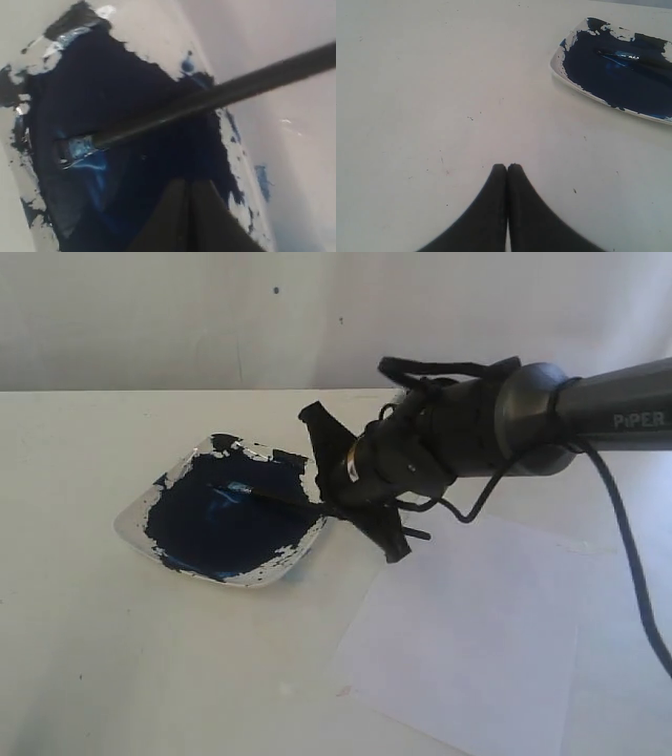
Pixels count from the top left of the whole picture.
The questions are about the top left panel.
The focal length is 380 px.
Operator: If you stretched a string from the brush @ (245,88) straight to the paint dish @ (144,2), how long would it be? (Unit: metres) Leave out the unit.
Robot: 0.076
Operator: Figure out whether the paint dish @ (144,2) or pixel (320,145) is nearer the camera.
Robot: pixel (320,145)
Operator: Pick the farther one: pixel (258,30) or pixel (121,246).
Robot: pixel (121,246)
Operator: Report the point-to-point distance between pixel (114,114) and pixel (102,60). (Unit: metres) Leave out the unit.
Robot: 0.039
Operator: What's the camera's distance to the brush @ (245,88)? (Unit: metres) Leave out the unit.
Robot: 0.205
